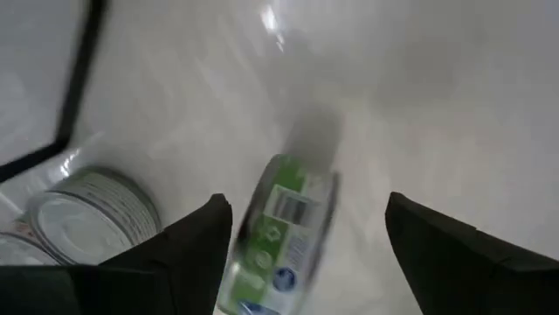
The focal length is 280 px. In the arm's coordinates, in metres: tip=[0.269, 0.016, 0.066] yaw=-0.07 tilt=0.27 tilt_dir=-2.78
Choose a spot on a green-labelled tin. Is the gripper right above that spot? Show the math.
Green-labelled tin: at (279, 236)
Going straight down, the gripper lands at: (308, 209)
Gap right in the picture ≈ -0.008 m
Gap up in the picture ≈ -0.004 m
Picture right, in the arm's axes = (cos(yaw), sin(yaw)) = (cos(-0.07), sin(-0.07)) = (0.998, -0.070)
Picture up, in the arm's axes = (-sin(yaw), cos(yaw)) = (0.070, 0.998)
Move = gap right * picture right + gap up * picture up = -0.008 * (0.998, -0.070) + (-0.004) * (0.070, 0.998) = (-0.008, -0.003) m
Goal = tip + move = (0.269, 0.016) + (-0.008, -0.003) = (0.261, 0.013) m
Distance to move = sqrt((-0.008)^2 + (-0.003)^2) = 0.009 m
Lined up (within 0.02 m)? 0.009 < 0.02, so yes
